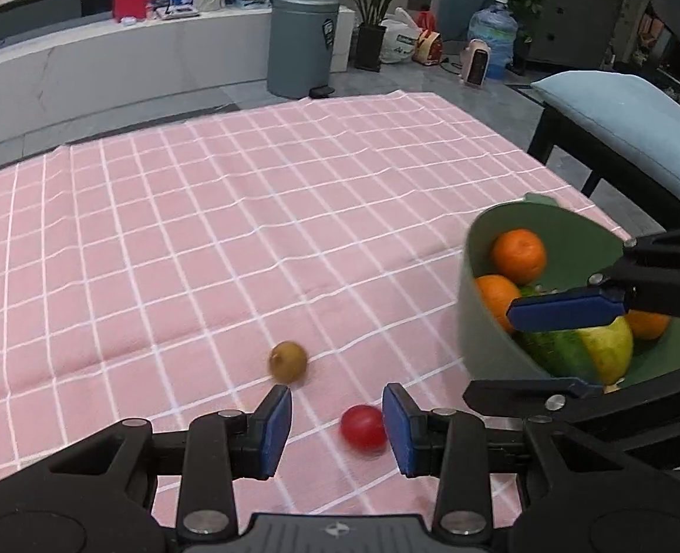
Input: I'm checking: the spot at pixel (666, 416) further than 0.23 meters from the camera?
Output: No
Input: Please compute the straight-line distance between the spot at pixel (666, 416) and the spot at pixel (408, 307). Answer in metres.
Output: I'd say 0.247 meters.
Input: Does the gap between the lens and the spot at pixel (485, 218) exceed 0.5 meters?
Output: No
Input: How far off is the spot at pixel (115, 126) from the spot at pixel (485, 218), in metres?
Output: About 1.487 meters.
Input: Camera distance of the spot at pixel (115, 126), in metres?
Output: 1.368 meters.
